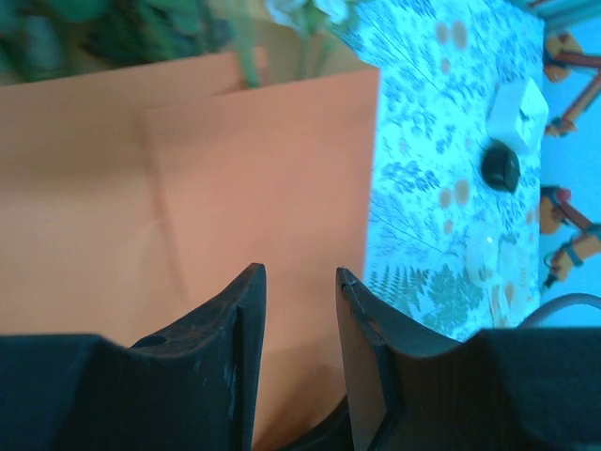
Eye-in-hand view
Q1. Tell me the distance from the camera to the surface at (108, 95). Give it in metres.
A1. 0.182 m

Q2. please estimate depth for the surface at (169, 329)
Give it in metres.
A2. 0.083 m

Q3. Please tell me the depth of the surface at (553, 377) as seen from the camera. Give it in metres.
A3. 0.031 m

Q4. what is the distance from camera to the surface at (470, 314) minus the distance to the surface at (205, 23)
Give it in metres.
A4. 0.302 m

